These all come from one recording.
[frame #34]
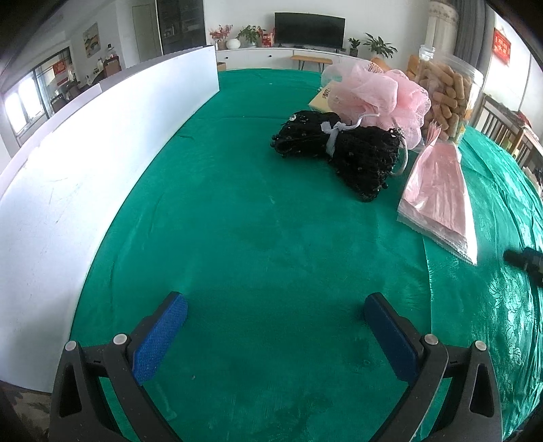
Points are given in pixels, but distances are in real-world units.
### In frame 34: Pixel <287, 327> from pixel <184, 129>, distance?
10.0 inches

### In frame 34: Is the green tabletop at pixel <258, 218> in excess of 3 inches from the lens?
yes

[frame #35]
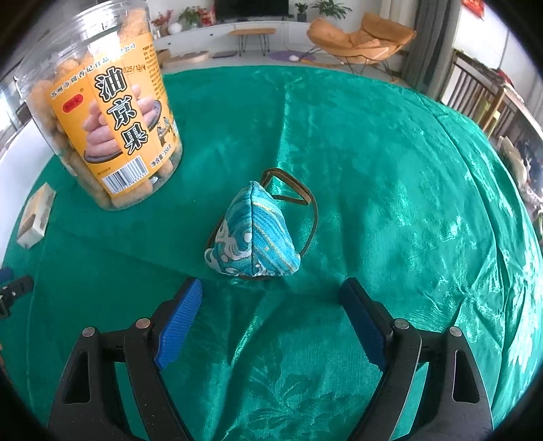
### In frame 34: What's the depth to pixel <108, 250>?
5.0 inches

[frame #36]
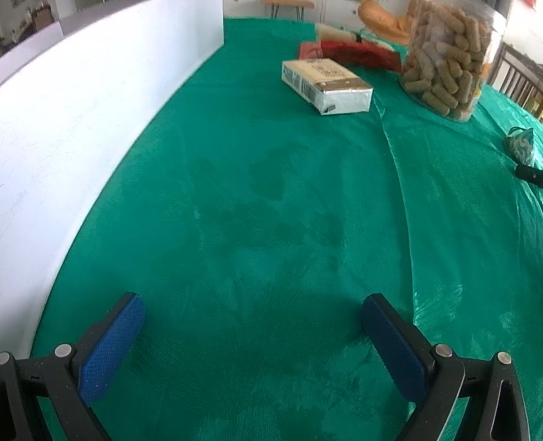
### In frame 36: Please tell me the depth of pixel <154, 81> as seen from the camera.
6.7 inches

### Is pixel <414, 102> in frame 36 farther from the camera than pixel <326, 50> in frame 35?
no

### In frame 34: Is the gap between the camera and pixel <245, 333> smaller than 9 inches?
yes

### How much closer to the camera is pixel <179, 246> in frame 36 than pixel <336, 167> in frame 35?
1.5 inches

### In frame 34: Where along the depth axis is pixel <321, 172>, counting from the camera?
6.9 inches

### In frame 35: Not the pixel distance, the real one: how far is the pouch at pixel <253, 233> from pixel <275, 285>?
1.6 inches

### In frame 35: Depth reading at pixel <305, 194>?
5.9 inches

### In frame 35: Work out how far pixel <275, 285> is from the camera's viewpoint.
4.7 inches

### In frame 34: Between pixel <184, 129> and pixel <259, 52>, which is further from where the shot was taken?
pixel <259, 52>

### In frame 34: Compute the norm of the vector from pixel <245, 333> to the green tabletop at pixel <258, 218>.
3.0 inches

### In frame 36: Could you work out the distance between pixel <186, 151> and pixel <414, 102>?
9.9 inches

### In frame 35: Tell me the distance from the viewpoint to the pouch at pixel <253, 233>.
3.7 inches

